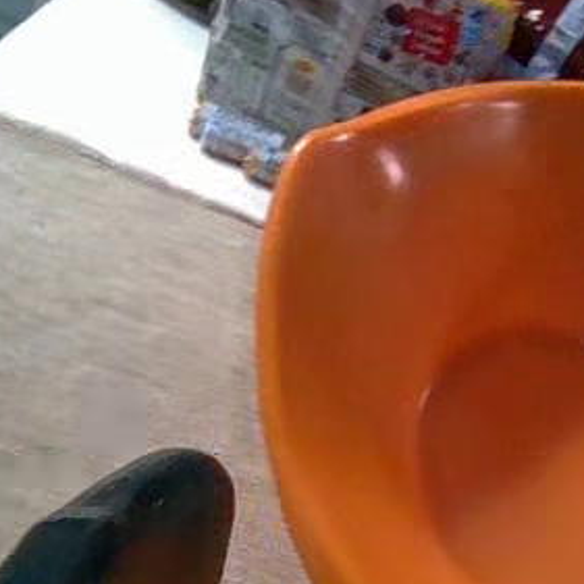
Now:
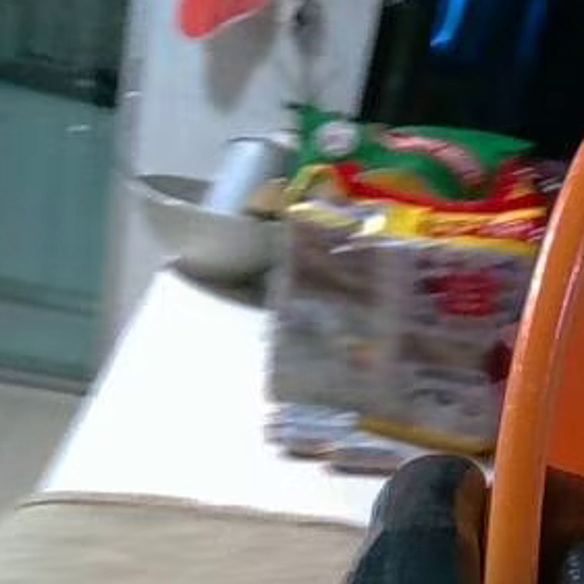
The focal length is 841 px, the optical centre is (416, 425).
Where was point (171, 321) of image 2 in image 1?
[103, 3]
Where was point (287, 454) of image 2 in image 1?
[204, 150]
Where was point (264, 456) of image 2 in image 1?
[182, 148]
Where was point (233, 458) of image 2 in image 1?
[148, 135]
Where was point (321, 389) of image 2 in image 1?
[251, 103]
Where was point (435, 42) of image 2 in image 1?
out of view
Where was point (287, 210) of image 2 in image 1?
out of view
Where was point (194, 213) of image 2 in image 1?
out of view
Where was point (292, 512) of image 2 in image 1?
[199, 196]
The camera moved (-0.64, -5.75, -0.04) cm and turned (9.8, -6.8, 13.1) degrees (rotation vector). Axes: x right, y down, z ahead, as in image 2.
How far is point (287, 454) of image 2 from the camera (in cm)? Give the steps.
Same point in image 1: (204, 150)
Lens distortion: small
Corrected for the turn = (204, 150) rotated by (-9.8, 6.8, -13.1) degrees = (275, 346)
Parallax in y = 346 - 454 = -108 px
Pixels from centre = 346 - 425 = -79 px
Depth = (focal length · move down - pixels from centre · move ahead) / parallax = (841 · (-5.75) - (-79) · (-0.04)) / (-108) = (-4835.75 - 3.16) / (-108) = -4838.91 / (-108) = 44.8 cm
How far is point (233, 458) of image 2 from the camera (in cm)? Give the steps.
Same point in image 1: (148, 135)
Lens distortion: small
Corrected for the turn = (148, 135) rotated by (-9.8, 6.8, -13.1) degrees = (223, 346)
Parallax in y = 346 - 458 = -112 px
Pixels from centre = 346 - 425 = -79 px
Depth = (focal length · move down - pixels from centre · move ahead) / parallax = (841 · (-5.75) - (-79) · (-0.04)) / (-112) = (-4835.75 - 3.16) / (-112) = -4838.91 / (-112) = 43.2 cm
